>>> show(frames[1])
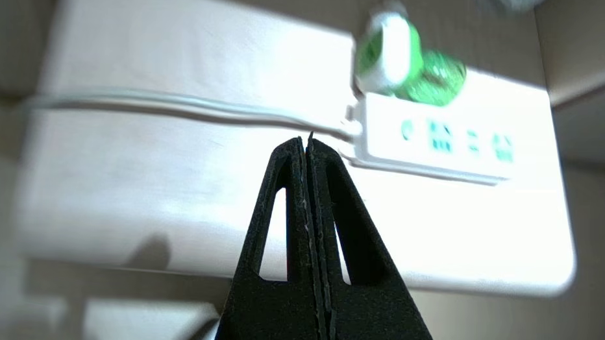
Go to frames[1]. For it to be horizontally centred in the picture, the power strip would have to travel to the left.
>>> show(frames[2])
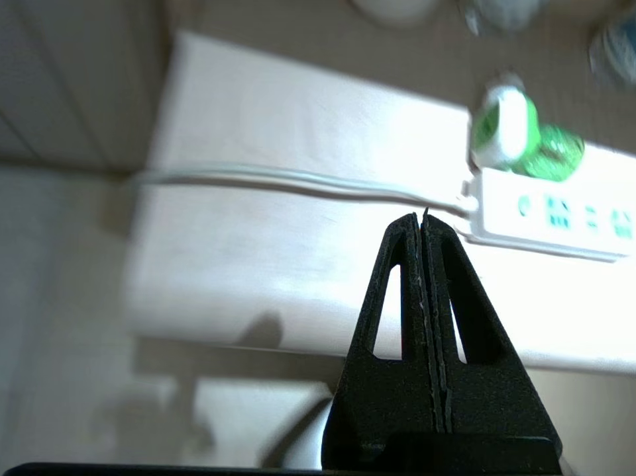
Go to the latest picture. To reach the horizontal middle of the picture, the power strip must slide left.
